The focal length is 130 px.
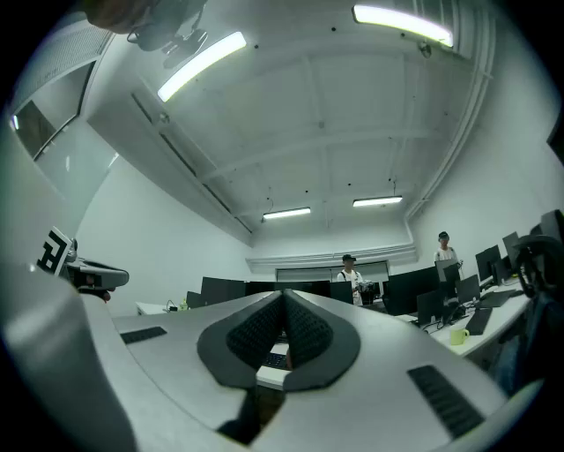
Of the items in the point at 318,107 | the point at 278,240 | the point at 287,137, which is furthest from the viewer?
the point at 278,240

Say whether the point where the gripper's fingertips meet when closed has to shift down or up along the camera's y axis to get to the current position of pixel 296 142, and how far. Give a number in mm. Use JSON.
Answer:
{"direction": "up", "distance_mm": 1517}

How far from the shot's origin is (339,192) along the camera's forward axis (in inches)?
128.07

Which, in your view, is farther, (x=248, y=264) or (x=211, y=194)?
(x=248, y=264)

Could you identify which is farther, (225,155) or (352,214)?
(352,214)

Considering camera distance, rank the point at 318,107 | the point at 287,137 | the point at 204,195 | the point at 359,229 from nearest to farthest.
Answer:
the point at 318,107
the point at 287,137
the point at 204,195
the point at 359,229

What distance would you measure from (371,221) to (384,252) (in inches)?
40.94

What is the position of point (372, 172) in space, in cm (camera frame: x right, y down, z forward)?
(206.8, -121.9, 267.9)

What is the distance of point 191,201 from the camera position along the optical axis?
8.723 ft

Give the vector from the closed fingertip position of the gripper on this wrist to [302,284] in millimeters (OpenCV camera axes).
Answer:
(137, 367, 774)

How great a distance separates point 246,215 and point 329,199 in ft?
8.838

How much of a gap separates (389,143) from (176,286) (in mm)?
4860

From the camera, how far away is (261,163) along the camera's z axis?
271.3cm

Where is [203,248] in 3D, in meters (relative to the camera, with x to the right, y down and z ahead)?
(-1.834, 0.542, 2.727)

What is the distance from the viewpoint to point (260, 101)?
161.2cm

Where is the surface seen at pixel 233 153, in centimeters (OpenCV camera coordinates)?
(-103.2, -146.9, 245.9)

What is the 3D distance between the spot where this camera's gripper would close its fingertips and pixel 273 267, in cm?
452.0

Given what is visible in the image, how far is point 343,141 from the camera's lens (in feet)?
6.657

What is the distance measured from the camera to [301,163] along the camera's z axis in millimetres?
2679

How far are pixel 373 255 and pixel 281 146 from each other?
370.4 cm

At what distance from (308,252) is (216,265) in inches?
105.01

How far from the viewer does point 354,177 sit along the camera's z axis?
9.437 ft

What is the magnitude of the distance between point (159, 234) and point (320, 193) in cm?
362.6

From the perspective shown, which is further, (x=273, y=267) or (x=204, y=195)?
(x=273, y=267)

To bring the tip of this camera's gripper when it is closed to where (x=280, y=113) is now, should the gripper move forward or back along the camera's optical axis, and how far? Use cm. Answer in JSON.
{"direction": "forward", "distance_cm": 168.8}

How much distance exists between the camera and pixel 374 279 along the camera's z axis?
3455 mm

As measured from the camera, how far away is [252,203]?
390.7 centimetres
